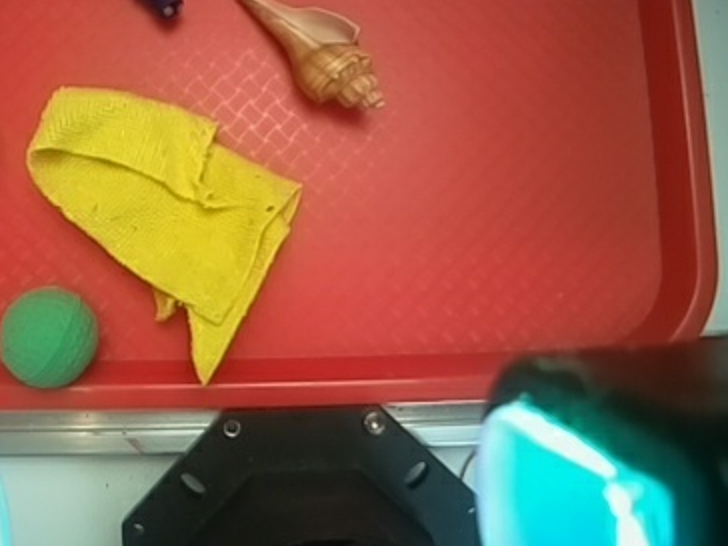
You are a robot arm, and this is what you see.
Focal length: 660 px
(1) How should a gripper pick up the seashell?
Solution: Gently, with light grip force
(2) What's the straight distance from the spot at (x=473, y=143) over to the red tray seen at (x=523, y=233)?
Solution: About 46 millimeters
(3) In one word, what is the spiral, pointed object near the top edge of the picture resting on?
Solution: Tray
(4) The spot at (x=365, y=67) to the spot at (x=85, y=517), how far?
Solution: About 223 millimeters
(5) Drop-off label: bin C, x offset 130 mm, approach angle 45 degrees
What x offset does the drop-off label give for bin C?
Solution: The x offset for bin C is 130 mm.
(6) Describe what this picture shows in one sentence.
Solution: A yellow cloth, a green ball, a seashell and part of a dark object lie on a red tray, with black and glowing cyan gripper parts at the bottom edge.
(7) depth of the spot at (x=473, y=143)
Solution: About 304 millimeters
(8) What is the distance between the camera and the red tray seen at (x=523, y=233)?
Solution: About 307 millimeters
